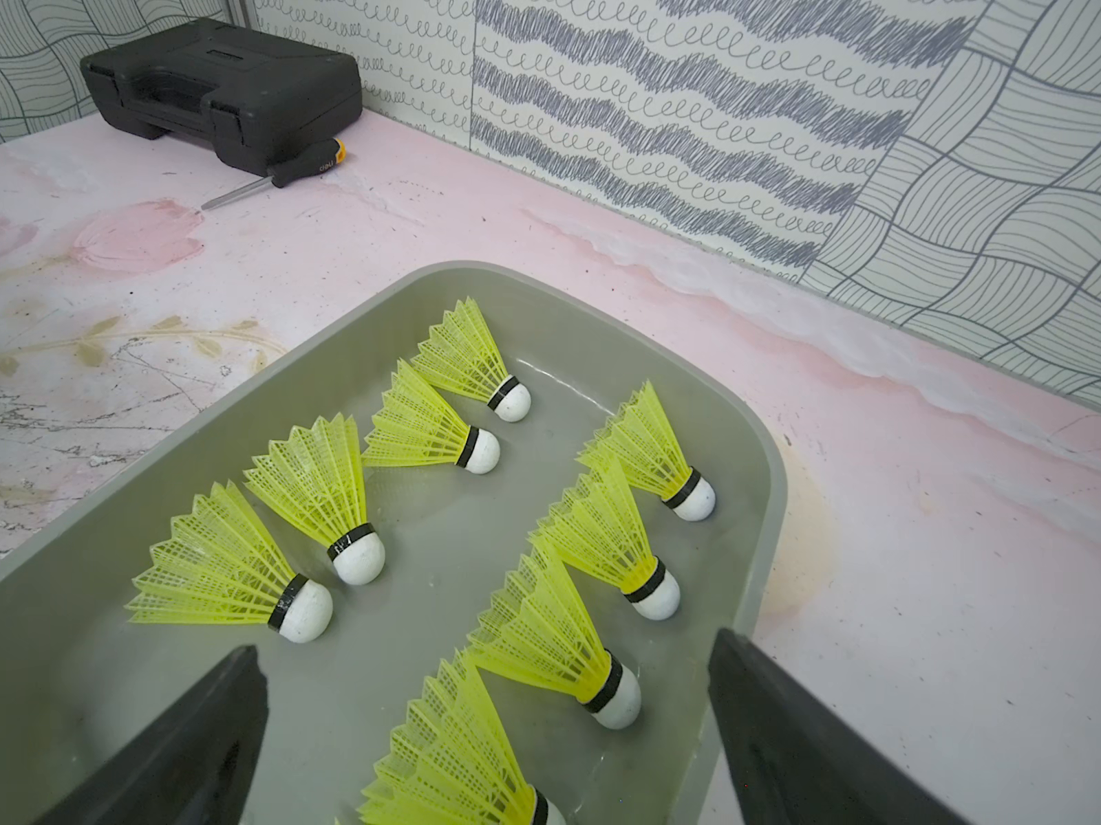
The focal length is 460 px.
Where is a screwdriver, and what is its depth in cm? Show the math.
Pixel: (318, 159)
Opposite edges: (222, 206), (343, 145)
Span in pixels = √((343 - 222)² + (206 - 145)²) = 136 px
Physical span ≈ 13.9 cm
Depth = focal length · physical span / span in pixels = 460 · 13.9 / 136 = 47.0 cm
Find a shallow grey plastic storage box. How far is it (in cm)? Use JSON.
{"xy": [29, 685], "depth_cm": 19.6}
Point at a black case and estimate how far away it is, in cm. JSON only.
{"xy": [250, 90], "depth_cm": 46.2}
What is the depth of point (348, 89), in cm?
54.5
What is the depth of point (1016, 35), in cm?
31.4
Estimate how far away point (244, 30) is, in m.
0.566
